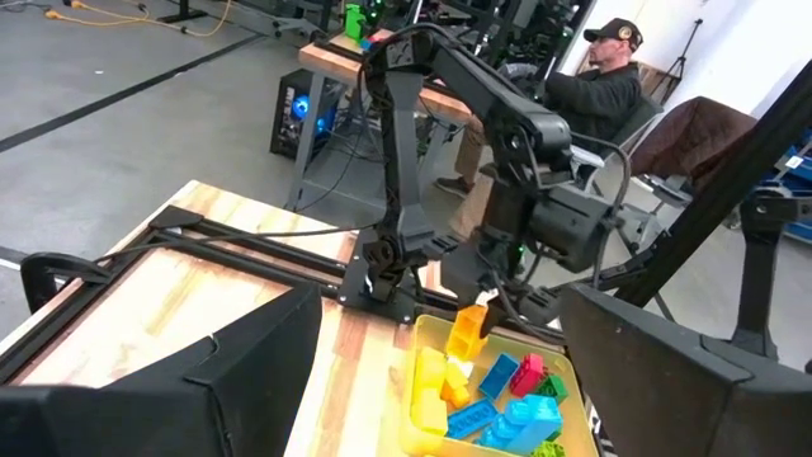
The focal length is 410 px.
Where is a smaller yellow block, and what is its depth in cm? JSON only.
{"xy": [429, 411], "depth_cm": 49.2}
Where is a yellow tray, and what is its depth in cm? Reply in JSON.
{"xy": [424, 335], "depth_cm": 63.3}
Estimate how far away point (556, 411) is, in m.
0.466
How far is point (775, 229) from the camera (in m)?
0.596
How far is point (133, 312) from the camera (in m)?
0.542
